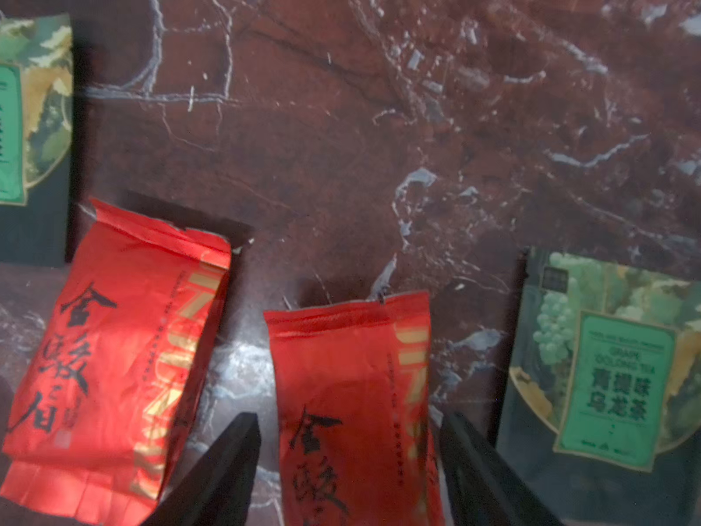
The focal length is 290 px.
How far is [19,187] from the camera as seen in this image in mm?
116

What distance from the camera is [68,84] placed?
11.3 centimetres

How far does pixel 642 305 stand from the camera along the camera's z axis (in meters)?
0.11

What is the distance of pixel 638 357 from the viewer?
0.11 meters

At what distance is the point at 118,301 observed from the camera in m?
0.10

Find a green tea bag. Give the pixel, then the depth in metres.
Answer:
[618, 364], 0.111 metres

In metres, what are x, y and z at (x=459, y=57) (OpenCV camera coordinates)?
(0.043, -0.075, 0.115)

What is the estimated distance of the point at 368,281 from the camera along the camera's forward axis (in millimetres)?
117

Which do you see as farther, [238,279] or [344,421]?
[238,279]

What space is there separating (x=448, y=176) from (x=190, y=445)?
144 millimetres

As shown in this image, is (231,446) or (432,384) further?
(432,384)

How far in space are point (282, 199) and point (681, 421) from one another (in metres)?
0.17

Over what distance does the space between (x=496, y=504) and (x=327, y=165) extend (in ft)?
0.35

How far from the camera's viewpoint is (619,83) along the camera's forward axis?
0.373ft

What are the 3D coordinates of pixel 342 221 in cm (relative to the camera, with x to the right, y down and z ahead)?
(-0.3, -1.6, 11.7)

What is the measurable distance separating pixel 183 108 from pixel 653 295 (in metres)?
0.20

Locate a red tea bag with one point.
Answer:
(345, 364)

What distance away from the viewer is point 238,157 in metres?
0.12
